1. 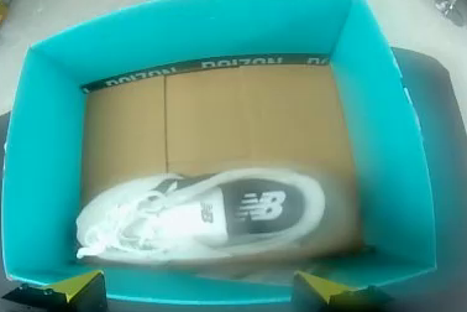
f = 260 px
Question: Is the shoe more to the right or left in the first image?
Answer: left

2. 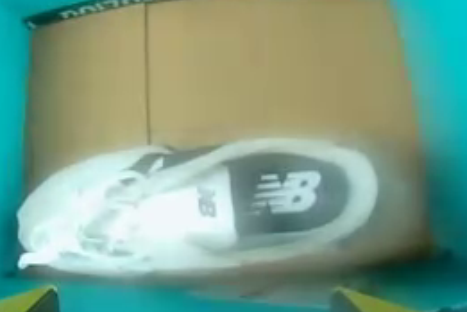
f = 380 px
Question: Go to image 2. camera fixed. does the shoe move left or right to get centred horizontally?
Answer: right

